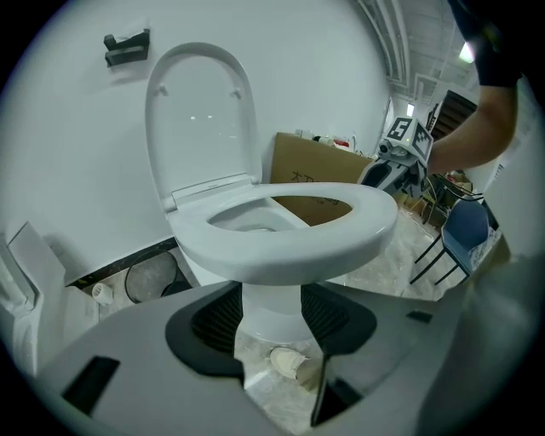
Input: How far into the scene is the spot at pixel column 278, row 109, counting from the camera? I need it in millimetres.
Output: around 693 mm
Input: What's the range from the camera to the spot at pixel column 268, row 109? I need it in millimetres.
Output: around 658 mm
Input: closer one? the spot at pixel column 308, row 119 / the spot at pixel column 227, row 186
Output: the spot at pixel column 227, row 186
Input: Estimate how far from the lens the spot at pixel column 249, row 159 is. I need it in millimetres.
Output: around 514 mm
